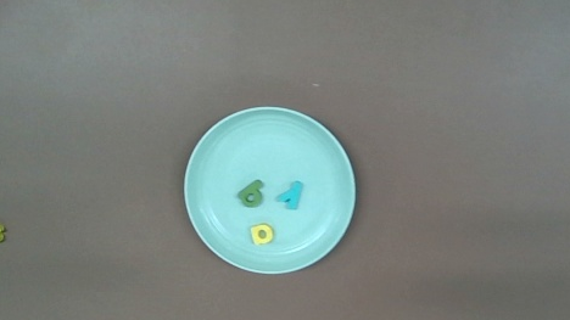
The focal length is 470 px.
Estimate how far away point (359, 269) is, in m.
0.595
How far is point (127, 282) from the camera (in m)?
0.608
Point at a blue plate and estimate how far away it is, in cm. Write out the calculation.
Pixel: (277, 224)
Edges: (185, 190), (355, 190)
Apparent size = 355 - 185 = 170 px
Physical size ≈ 19.9 cm
Depth = focal length × physical size / apparent size = 470 × 19.9 / 170 = 55.0 cm
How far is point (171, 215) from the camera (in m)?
0.585
